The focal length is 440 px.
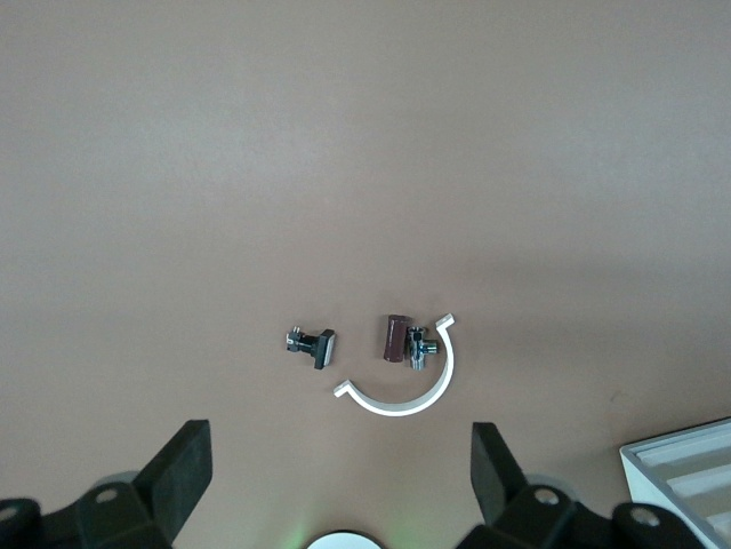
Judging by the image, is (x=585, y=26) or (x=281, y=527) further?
(x=281, y=527)

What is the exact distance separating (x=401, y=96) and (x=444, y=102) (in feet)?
0.18

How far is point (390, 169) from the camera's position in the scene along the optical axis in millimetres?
586

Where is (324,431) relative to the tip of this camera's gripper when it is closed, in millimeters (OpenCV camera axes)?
(-55, 164, 493)

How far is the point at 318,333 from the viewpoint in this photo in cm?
63.1

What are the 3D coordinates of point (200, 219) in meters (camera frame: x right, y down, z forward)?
(-0.231, -0.083, 0.605)

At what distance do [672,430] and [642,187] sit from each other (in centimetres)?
36.0

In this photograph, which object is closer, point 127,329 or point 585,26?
point 585,26

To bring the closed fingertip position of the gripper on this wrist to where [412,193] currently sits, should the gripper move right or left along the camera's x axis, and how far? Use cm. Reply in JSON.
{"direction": "right", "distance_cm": 6.9}

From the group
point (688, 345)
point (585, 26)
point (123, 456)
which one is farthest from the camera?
point (123, 456)

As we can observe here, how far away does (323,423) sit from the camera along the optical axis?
65.5cm

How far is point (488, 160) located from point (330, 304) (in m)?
0.29

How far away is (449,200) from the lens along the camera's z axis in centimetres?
59.1

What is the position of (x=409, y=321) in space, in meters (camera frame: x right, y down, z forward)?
(0.057, 0.060, 0.622)

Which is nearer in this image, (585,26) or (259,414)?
(585,26)

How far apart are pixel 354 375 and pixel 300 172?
29.5 centimetres

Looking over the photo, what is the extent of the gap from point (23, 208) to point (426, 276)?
0.57m

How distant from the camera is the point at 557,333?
2.039 ft

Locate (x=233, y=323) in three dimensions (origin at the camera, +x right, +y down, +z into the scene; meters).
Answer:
(-0.193, 0.062, 0.630)

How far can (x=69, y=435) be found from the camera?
66.9 centimetres

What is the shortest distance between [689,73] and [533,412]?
491 millimetres

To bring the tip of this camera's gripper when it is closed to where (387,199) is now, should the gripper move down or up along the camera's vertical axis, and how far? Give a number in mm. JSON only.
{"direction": "up", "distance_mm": 169}

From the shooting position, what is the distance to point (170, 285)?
24.52 inches

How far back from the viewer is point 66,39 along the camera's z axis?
567 mm

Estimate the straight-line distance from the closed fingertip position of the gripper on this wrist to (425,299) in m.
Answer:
0.46

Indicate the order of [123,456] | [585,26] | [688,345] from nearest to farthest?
[585,26] → [688,345] → [123,456]

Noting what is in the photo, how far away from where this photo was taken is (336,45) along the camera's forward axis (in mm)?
559
